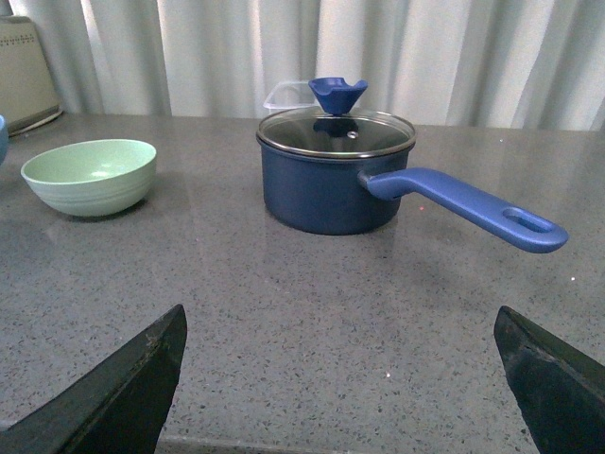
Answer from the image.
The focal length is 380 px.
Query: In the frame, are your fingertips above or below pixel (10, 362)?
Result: The fingertips appear above pixel (10, 362) in the frame.
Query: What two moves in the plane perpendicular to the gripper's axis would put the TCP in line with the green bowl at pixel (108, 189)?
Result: The alignment correction needed for the green bowl at pixel (108, 189) in the gripper's own frame is 20.7 centimeters to the left and 8.4 centimeters down.
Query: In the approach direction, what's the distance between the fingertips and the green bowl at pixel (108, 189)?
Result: Estimated 27.4 centimeters.
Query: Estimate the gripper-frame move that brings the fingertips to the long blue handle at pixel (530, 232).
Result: The hand-frame displacement from the fingertips to the long blue handle at pixel (530, 232) is 12.3 centimeters to the right, 3.9 centimeters down and 11.1 centimeters forward.
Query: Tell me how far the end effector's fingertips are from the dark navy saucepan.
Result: Looks like 26.5 centimeters.
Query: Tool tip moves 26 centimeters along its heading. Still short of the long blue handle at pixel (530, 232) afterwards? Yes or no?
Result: No.
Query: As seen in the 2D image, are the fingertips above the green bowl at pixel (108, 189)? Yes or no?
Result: No.
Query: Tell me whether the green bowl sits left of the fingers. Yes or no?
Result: Yes.
